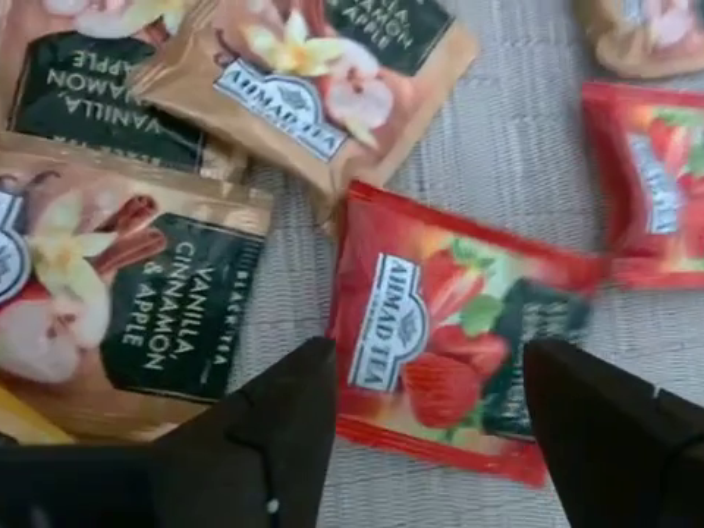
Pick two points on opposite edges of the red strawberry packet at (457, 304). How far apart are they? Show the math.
True size ≈ 6.4 cm
Opposite edges: (411, 454), (482, 224)
Apparent size = sqrt((482 - 411)^2 + (454 - 224)^2) = 241 px
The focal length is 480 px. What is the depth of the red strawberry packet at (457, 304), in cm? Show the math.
Distance from the camera = focal length * true size / apparent size = 480 * 6.4 / 241 = 12.7 cm
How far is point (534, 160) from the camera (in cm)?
14.4
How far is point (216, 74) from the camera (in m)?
0.120
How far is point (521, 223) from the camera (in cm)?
14.2
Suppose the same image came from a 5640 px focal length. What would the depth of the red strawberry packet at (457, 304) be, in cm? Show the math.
Distance from the camera = focal length * true size / apparent size = 5640 * 6.4 / 241 = 149.8 cm
